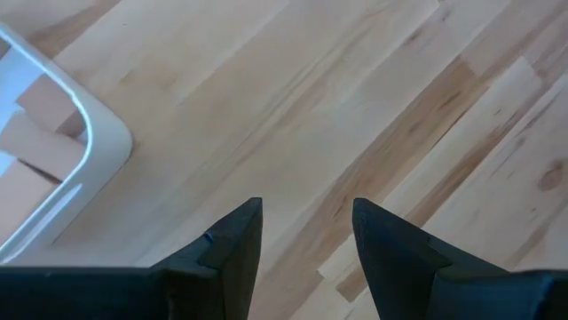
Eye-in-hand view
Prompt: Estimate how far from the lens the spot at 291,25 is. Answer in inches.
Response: 9.4 in

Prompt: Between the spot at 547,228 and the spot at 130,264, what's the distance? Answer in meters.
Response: 0.379 m

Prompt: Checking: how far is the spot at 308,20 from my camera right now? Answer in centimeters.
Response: 24.0 cm

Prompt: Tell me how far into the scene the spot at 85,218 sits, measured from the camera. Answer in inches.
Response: 8.6 in

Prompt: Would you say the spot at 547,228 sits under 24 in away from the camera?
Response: yes

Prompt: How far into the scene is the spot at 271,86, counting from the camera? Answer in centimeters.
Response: 23.7 cm

